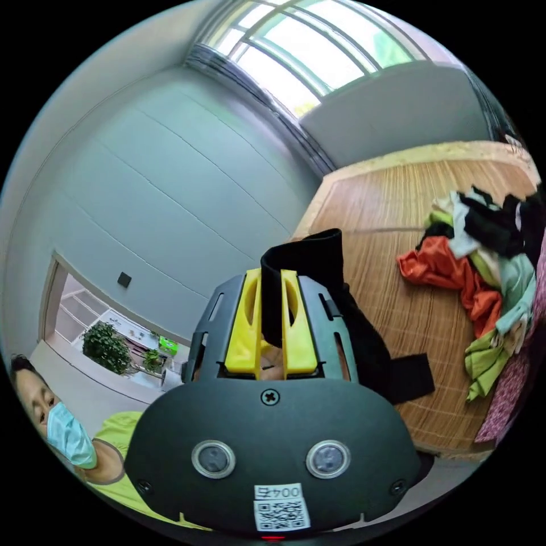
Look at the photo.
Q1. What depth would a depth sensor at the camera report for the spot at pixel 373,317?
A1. Around 26.5 inches

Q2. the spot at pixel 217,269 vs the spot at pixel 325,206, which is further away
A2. The spot at pixel 217,269

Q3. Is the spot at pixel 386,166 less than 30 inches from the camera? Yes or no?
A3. No

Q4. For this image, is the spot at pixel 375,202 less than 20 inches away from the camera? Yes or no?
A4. No

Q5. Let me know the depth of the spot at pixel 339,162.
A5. Around 91.8 inches

